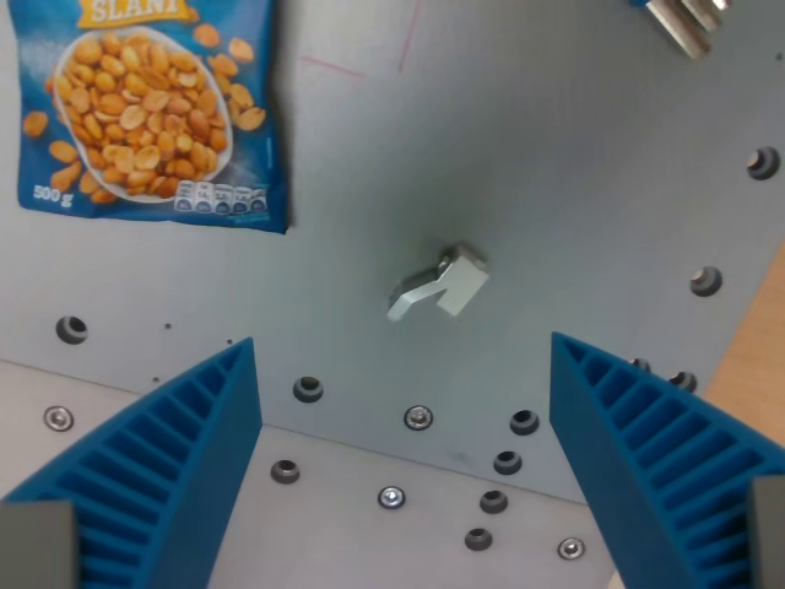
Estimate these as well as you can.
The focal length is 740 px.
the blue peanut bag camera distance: 0.35 m
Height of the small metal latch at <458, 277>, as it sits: 0.02 m
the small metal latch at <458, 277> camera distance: 0.39 m
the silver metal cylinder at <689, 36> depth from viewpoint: 0.37 m
